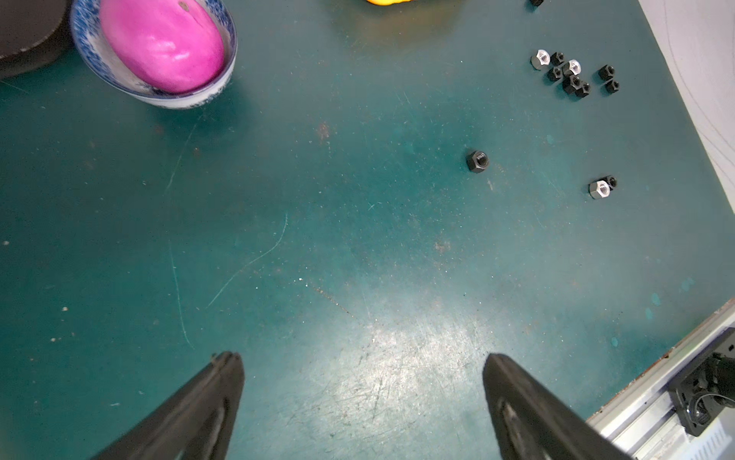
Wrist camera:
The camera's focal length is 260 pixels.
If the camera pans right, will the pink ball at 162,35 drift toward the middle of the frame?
No

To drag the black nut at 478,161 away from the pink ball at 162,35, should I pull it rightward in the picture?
Yes

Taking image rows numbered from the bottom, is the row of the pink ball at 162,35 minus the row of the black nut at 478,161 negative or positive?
Positive

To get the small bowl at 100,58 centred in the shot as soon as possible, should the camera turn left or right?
Left

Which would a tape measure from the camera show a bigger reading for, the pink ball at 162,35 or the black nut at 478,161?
The black nut

